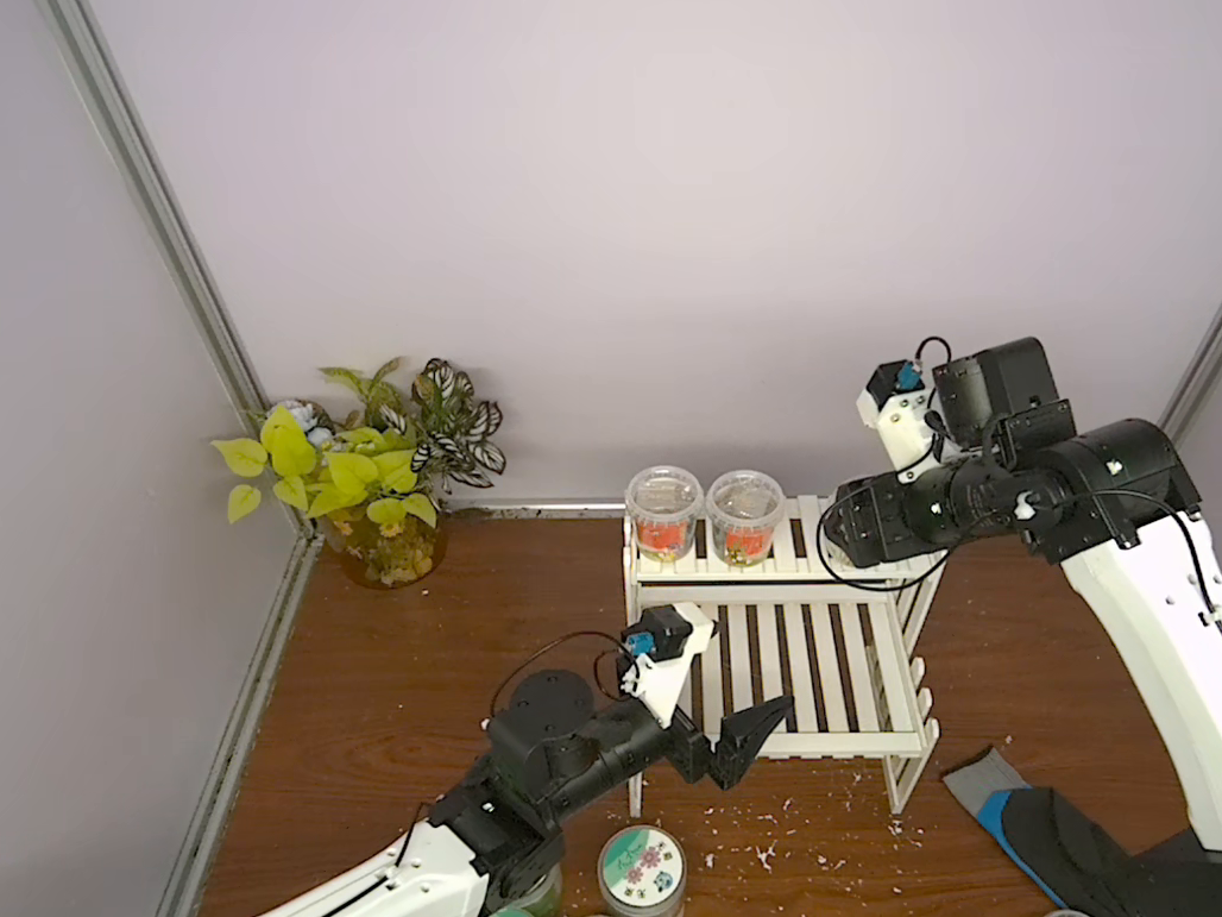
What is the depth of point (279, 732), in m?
1.03
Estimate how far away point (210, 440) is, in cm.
96.6
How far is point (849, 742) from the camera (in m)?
0.86
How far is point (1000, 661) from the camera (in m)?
1.08
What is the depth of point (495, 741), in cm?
56.6
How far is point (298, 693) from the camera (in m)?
1.07
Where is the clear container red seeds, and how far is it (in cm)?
(665, 501), 76.8 cm
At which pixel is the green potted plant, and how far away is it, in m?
(375, 475), 0.978 m
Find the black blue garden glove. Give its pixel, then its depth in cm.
(1038, 821), 92.3 cm
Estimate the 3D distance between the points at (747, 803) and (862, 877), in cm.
14.1
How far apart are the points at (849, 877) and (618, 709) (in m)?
0.39
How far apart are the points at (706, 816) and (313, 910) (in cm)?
51.2
